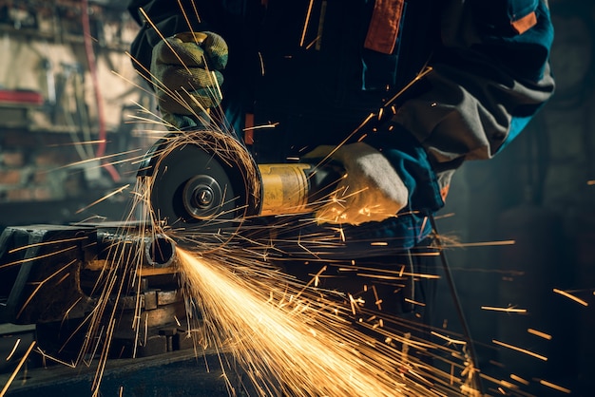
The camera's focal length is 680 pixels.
further back: the grey work glove near [361, 186] or the angle grinder - The grey work glove.
the spot at [322, 122] range from camera - 99.9 centimeters.
measured depth of the metal workpiece near [137, 248] - 68.5 centimeters.
